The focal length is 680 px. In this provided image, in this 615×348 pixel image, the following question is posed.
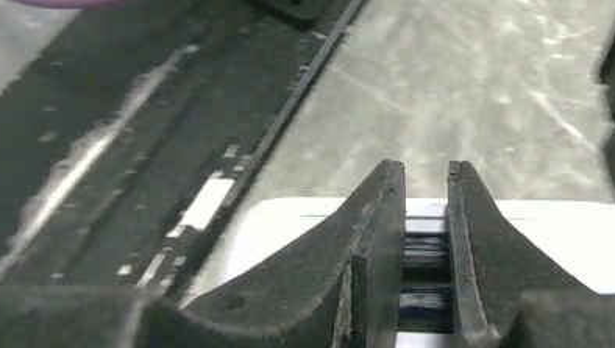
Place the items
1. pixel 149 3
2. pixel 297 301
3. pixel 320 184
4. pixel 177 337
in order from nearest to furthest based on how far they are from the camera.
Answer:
pixel 177 337 < pixel 297 301 < pixel 320 184 < pixel 149 3

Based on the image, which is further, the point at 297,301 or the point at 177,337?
the point at 297,301

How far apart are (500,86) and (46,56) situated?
0.824ft

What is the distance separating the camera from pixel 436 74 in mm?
405

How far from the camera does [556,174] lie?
387 mm

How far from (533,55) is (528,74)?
17 mm

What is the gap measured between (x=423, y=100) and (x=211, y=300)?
327 millimetres

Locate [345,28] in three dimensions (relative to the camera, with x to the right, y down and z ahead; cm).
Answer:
(2.3, -8.8, 40.7)

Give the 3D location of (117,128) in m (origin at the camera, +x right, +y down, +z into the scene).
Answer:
(-0.090, -0.023, 0.357)

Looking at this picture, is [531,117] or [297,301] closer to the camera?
[297,301]

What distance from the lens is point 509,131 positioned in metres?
0.394

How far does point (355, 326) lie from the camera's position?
8.4 cm

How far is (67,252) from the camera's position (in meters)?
0.332

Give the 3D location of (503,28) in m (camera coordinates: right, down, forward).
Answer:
(0.129, -0.096, 0.428)

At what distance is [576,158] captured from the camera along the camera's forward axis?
1.289 feet

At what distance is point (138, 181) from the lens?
13.82 inches

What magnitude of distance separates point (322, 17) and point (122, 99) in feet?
0.398

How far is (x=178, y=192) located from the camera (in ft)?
1.154

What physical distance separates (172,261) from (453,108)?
0.176 meters

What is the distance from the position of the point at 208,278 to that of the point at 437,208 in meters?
0.203

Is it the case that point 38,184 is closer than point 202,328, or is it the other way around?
point 202,328

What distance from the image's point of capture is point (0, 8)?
377mm

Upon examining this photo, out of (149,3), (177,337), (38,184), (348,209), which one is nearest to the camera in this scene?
(177,337)
